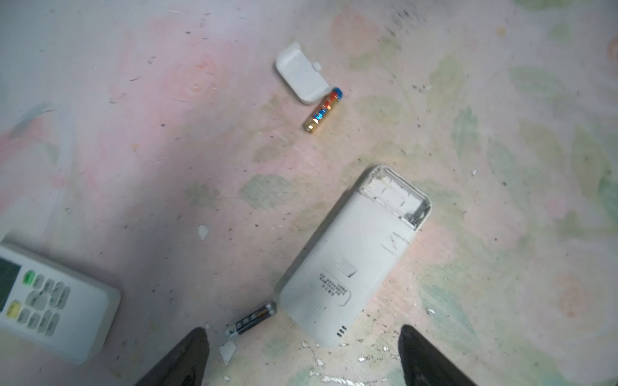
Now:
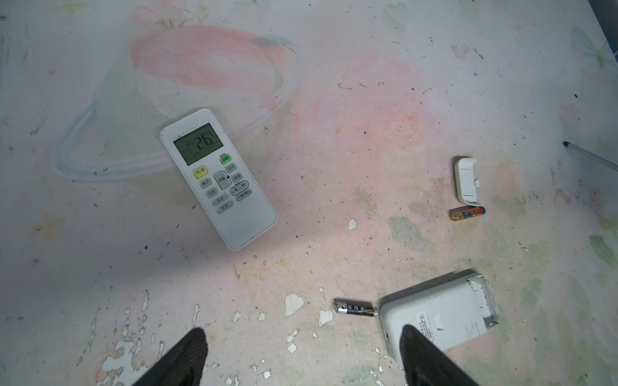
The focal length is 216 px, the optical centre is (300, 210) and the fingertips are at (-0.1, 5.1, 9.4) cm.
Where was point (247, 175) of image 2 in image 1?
[59, 275]
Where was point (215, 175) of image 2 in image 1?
[27, 301]
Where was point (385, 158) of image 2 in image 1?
[199, 132]
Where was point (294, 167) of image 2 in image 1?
[113, 223]
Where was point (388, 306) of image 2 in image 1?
[283, 290]
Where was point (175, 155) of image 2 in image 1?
out of view
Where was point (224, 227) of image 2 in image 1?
[63, 345]
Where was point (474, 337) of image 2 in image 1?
[406, 247]
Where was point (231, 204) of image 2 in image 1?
[57, 317]
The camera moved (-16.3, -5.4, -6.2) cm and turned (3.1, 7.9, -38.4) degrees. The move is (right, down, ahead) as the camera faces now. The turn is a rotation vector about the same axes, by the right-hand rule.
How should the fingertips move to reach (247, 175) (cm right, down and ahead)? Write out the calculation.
Same point in image 1: (59, 275)
Lens distortion: small
With the camera's turn undone = (59, 275) rotated by (-3.1, -7.9, 38.4) degrees = (-8, 93)
Disparity in x = -8 - 247 = -255 px
Pixels from centre = -8 - 300 = -308 px
Depth = (focal length * move right - pixels from centre * move ahead) / disparity = (216 * (-16.3) - (-308) * (-6.2)) / (-255) = (-3520.8 - 1909.6) / (-255) = -5430.4 / (-255) = 21.3 cm
Right of the camera ≈ -5.3 cm
Down from the camera ≈ -3.2 cm
Offset = (right, down, depth) - fingertips = (-5.3, -3.2, 21.3) - (-0.1, 5.1, 9.4) = (-5.2, -8.3, 11.9) cm
Between the fingers? no
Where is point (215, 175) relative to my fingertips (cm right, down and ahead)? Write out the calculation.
Same point in image 1: (27, 301)
Lens distortion: small
With the camera's turn undone = (27, 301) rotated by (-3.1, -7.9, 38.4) degrees = (-69, 90)
Disparity in x = -69 - 215 = -284 px
Pixels from centre = -69 - 300 = -369 px
Depth = (focal length * move right - pixels from centre * move ahead) / disparity = (216 * (-16.3) - (-369) * (-6.2)) / (-284) = (-3520.8 - 2287.8) / (-284) = -5808.6 / (-284) = 20.5 cm
Right of the camera ≈ -8.1 cm
Down from the camera ≈ -3.1 cm
Offset = (right, down, depth) - fingertips = (-8.1, -3.1, 20.5) - (-0.1, 5.1, 9.4) = (-8.0, -8.2, 11.1) cm
Between the fingers? no
